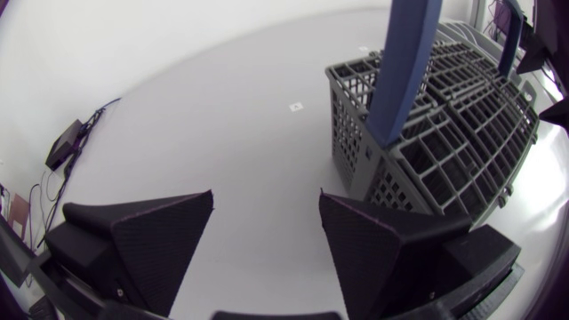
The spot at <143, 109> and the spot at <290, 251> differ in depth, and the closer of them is the spot at <290, 251>.
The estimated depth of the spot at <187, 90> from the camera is 41 cm.
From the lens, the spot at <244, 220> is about 21 cm away.
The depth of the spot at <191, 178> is 26 cm.
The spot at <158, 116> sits 38 cm from the camera.
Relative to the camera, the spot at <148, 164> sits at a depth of 29 cm.
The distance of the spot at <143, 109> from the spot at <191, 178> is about 30 cm.
